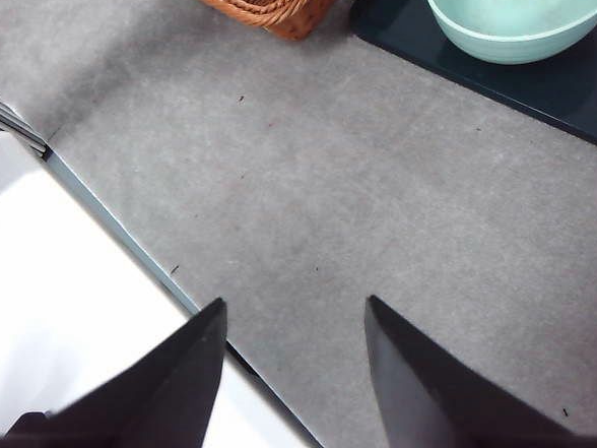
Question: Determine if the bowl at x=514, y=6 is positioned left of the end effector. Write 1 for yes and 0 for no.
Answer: 0

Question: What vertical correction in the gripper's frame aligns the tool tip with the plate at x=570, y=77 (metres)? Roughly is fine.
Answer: 0.04 up

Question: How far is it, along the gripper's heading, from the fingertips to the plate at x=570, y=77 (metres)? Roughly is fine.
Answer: 0.21

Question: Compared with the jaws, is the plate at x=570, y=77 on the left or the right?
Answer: right

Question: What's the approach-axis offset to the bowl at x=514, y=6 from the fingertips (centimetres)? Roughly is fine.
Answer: 26

